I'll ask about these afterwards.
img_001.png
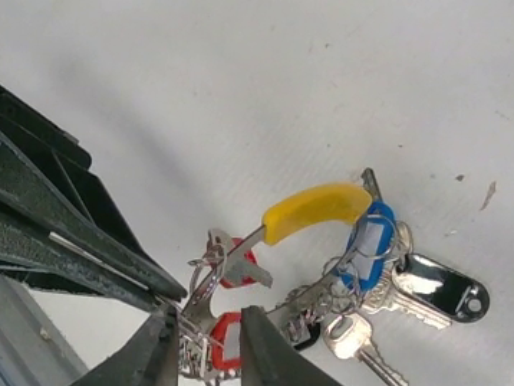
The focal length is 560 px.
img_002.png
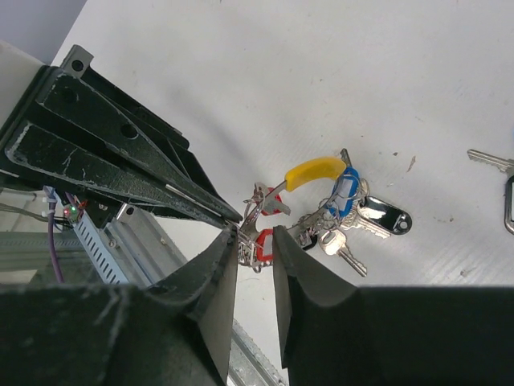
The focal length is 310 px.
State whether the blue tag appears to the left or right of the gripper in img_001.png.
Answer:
Right
